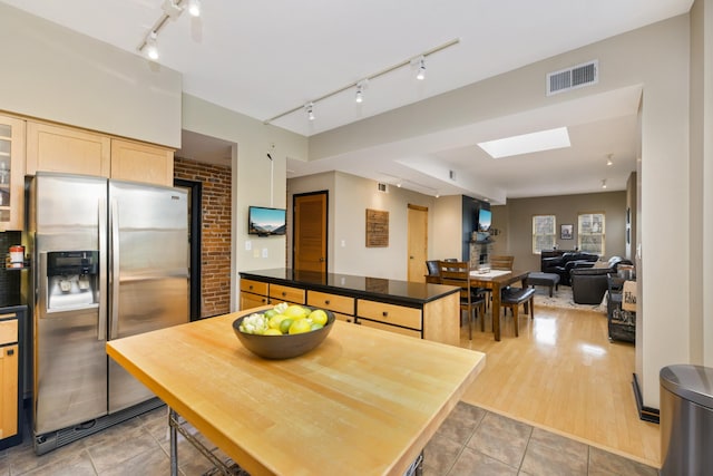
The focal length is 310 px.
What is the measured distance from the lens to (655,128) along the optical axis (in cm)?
212

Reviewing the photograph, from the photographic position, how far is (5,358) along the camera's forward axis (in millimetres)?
1890

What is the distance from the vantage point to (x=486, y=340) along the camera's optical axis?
12.9ft

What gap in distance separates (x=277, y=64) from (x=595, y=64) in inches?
96.7

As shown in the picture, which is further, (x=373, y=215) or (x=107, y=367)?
(x=373, y=215)

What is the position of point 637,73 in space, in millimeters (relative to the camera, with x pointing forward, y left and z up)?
(2154, -1952, 1144)

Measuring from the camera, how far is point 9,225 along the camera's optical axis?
2.02m

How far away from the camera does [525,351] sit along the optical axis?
3.56 m

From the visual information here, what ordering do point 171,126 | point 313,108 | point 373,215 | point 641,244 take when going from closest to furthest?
point 641,244 < point 171,126 < point 313,108 < point 373,215

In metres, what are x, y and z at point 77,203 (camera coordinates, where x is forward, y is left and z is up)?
(2.02, 1.82, 0.22)

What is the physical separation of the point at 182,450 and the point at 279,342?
155 cm

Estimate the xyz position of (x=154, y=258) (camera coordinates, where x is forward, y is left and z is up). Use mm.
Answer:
(2357, 1535, -152)

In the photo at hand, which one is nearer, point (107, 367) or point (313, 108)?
point (107, 367)

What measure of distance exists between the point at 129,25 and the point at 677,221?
13.1 feet

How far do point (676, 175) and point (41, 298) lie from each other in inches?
163

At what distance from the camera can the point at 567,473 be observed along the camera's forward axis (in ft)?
5.74

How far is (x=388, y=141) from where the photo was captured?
345 centimetres

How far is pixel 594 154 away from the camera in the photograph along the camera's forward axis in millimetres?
5004

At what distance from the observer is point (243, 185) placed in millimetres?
3578

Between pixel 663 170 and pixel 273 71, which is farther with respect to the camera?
pixel 273 71

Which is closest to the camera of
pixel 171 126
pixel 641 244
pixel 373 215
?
pixel 641 244

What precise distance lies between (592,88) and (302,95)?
2487mm

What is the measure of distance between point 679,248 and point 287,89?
3355mm
